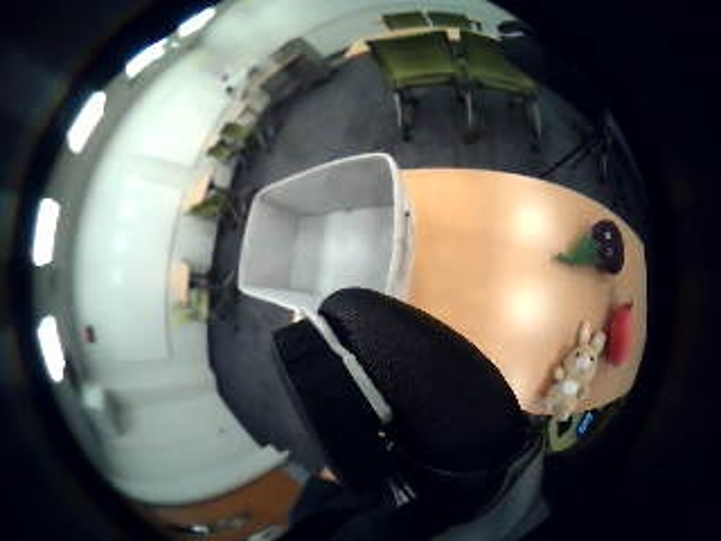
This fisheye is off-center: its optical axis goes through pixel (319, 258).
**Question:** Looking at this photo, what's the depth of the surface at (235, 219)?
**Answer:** The camera is 92.5 in from the surface at (235, 219).

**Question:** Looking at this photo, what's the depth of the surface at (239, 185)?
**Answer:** The camera is 102.4 in from the surface at (239, 185).

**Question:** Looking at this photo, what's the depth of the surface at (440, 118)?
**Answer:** The camera is 37.6 in from the surface at (440, 118).

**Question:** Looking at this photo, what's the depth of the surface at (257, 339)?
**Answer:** The camera is 71.2 in from the surface at (257, 339).

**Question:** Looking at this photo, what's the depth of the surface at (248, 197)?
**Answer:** The camera is 89.9 in from the surface at (248, 197).

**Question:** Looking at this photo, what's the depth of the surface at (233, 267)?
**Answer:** The camera is 87.3 in from the surface at (233, 267).

